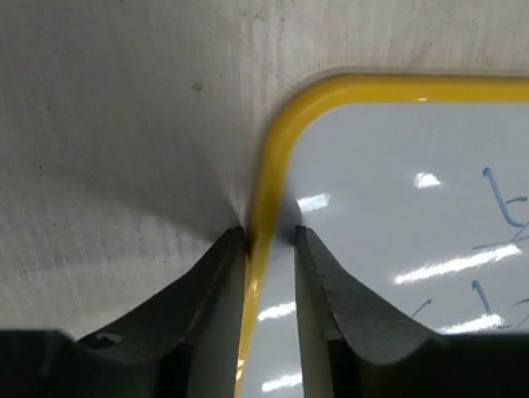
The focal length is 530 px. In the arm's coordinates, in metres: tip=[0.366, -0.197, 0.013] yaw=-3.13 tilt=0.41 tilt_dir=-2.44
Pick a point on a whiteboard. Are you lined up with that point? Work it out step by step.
Whiteboard: pixel (486, 182)
Spot straight below the gripper: (243, 224)
Offset right in the picture: about 0.084 m
Offset up in the picture: about -0.003 m
Picture right, in the arm's axes = (cos(yaw), sin(yaw)) = (cos(-3.13), sin(-3.13)) = (-1.000, -0.012)
Picture up, in the arm's axes = (-sin(yaw), cos(yaw)) = (0.012, -1.000)
Move = offset right * picture right + offset up * picture up = 0.084 * (-1.000, -0.012) + (-0.003) * (0.012, -1.000) = (-0.084, 0.002) m
Goal = tip + move = (0.366, -0.197) + (-0.084, 0.002) = (0.282, -0.195) m
Length of the move = sqrt((-0.084)^2 + 0.002^2) = 0.084 m
Lined up (within 0.02 m)? 0.084 >= 0.02, so no
